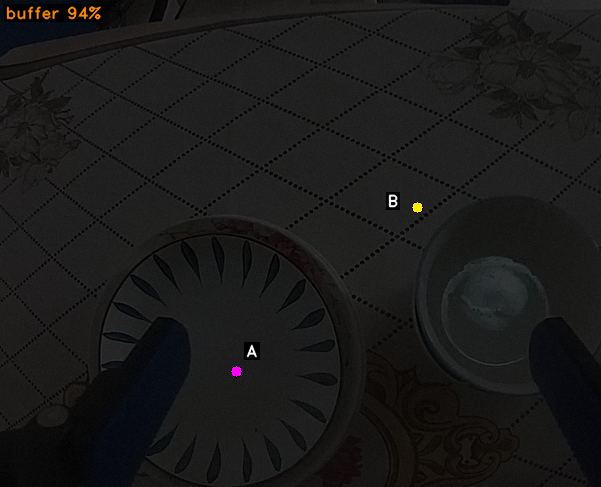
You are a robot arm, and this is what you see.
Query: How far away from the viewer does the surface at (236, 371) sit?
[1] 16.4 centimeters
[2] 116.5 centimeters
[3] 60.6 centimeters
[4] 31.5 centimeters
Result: [4] 31.5 centimeters
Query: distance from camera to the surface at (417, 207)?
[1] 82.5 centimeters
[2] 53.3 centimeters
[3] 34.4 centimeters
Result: [3] 34.4 centimeters
